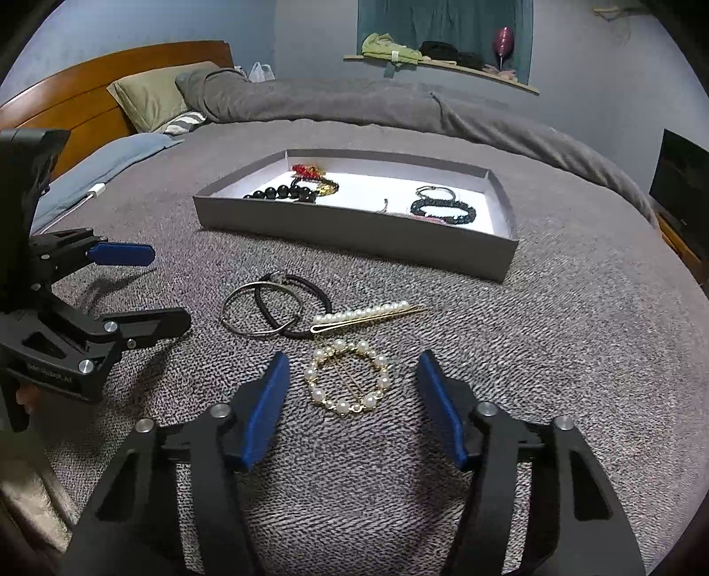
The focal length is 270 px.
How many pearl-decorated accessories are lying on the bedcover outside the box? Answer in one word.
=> Two
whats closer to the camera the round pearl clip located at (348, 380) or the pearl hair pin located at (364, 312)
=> round pearl clip
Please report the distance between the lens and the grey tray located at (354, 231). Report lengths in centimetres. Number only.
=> 19.5
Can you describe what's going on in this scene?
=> A gripper with blue-tipped jaws is reaching over a bed with a grey cover, where small hair accessories and bands are laid out. Behind them is a shallow grey box with a white inside. Pillows, a wooden headboard, a curtained window and a dark screen are visible around the room.
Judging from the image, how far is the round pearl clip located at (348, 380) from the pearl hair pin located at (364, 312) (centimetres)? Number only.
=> 4.2
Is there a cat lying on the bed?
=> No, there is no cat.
